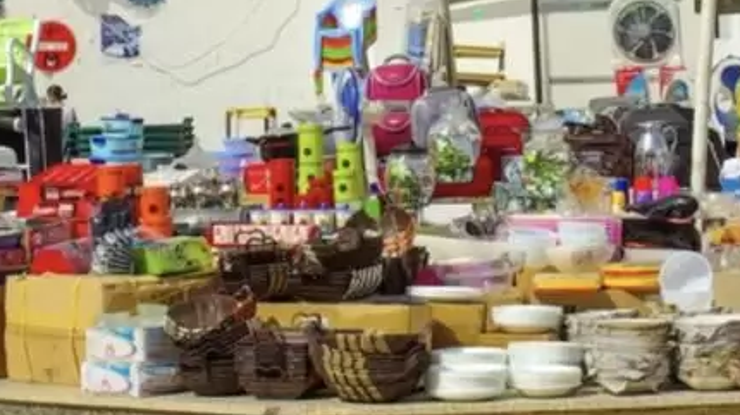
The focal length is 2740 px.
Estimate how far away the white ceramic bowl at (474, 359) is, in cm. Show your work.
Endpoints: (432, 358), (508, 358)
Real size ≈ 24.9 cm
Size in the image = 508 - 432 = 76 px
Depth = focal length · real size / size in the image = 2740 · 24.9 / 76 = 897.7 cm
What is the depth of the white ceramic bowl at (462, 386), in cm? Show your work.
Endpoints: (426, 383), (508, 385)
Real size ≈ 26.7 cm
Size in the image = √((508 - 426)² + (385 - 383)²) = 82 px
Depth = focal length · real size / size in the image = 2740 · 26.7 / 82 = 892.2 cm
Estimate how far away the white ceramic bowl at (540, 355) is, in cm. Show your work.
Endpoints: (506, 354), (583, 351)
Real size ≈ 25.4 cm
Size in the image = √((583 - 506)² + (354 - 351)²) = 77 px
Depth = focal length · real size / size in the image = 2740 · 25.4 / 77 = 903.8 cm
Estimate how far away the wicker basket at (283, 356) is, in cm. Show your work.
Endpoints: (235, 360), (314, 360)
Real size ≈ 26.9 cm
Size in the image = 314 - 235 = 79 px
Depth = focal length · real size / size in the image = 2740 · 26.9 / 79 = 933.0 cm
